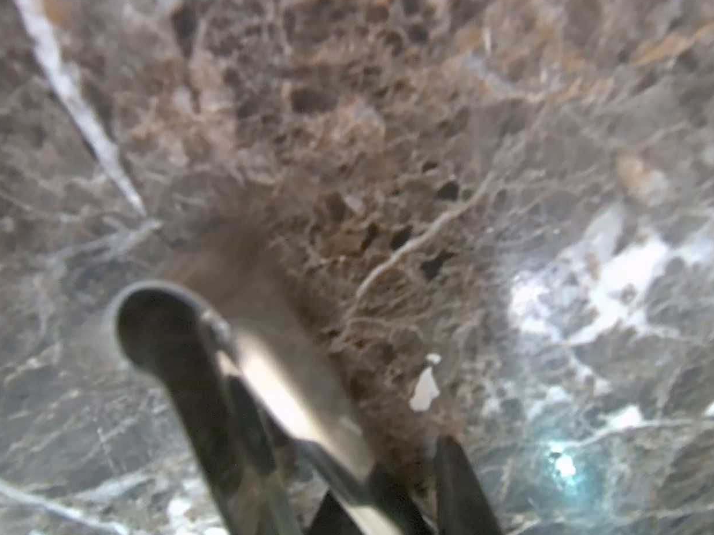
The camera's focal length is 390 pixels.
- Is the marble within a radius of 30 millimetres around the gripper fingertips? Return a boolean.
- False
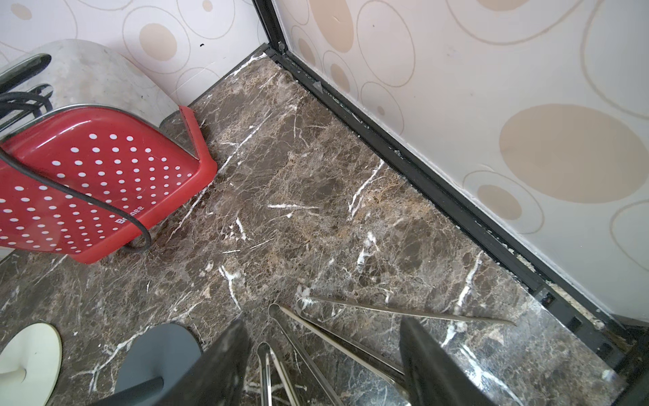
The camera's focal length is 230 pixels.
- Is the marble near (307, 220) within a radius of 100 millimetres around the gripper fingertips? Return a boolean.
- False
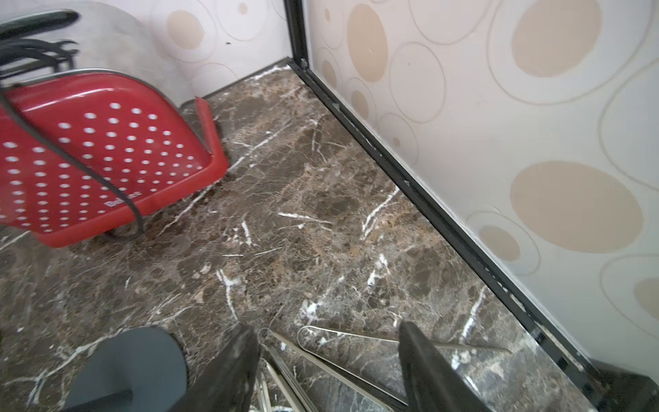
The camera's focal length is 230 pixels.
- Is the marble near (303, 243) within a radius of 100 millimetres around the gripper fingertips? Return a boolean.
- False
